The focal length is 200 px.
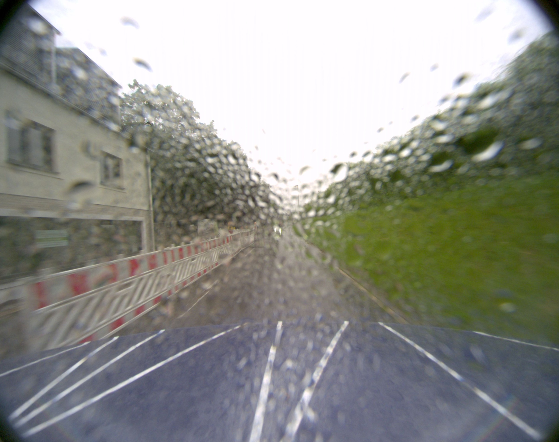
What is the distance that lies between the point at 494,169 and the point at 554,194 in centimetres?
287

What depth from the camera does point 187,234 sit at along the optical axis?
19218mm

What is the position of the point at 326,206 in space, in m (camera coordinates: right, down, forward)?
(6.05, -2.17, 25.91)

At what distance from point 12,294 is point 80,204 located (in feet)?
9.79

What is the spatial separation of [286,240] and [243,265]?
31.3 ft

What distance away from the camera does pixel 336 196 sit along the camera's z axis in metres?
21.0

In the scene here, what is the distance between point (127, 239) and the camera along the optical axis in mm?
9430

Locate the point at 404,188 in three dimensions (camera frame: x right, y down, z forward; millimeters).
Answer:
(6085, -1706, 9634)

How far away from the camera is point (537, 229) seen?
2.99 metres

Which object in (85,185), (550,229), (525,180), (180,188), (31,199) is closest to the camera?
(550,229)

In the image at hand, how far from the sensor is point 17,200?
5.04 metres

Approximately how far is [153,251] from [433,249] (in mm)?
11586

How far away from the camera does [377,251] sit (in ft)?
18.9

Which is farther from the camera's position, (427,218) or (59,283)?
(59,283)

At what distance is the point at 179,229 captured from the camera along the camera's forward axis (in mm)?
19307

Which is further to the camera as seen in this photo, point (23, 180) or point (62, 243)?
point (62, 243)

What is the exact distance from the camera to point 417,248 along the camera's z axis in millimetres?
4679

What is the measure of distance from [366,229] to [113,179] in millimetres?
10948

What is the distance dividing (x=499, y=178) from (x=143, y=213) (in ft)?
44.5

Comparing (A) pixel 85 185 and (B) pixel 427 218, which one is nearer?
(B) pixel 427 218

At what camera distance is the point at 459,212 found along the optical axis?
4.61 metres

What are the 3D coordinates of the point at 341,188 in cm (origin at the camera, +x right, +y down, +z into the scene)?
(579, -326, 1862)

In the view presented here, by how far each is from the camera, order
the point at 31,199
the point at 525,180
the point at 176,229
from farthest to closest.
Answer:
1. the point at 176,229
2. the point at 31,199
3. the point at 525,180
